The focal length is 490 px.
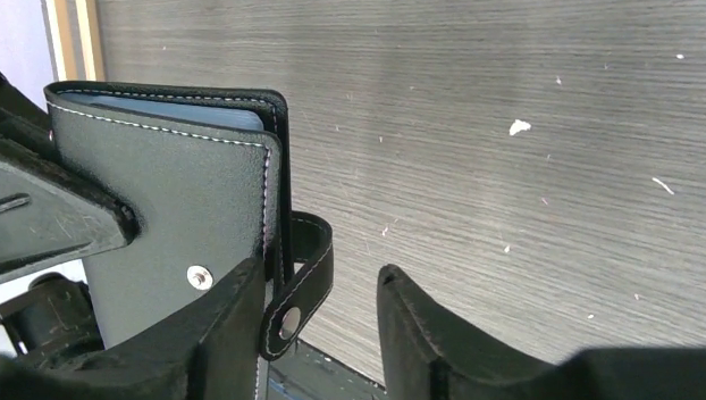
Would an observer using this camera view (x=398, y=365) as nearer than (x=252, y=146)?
Yes

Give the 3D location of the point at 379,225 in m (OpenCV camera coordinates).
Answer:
(0.016, 0.016, 0.309)

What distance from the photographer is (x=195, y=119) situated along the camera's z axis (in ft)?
0.440

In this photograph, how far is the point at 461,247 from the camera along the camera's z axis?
0.275m

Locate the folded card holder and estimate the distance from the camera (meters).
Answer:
(183, 194), 0.141 meters

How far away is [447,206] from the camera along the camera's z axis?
0.274m

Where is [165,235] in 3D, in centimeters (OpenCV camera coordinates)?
(-5.8, 1.1, 14.9)

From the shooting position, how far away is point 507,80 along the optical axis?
0.776 ft

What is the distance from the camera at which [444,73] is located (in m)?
0.257

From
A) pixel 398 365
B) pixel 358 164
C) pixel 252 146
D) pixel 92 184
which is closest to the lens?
pixel 398 365

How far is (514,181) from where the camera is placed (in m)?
0.246

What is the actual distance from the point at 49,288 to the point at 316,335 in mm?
260

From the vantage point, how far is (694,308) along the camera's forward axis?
0.684 feet

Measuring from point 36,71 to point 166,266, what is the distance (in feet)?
2.028

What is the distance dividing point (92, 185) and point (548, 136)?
0.192 metres

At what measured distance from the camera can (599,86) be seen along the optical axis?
0.697 feet

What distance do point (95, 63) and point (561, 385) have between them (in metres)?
0.551

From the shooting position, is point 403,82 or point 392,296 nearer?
point 392,296
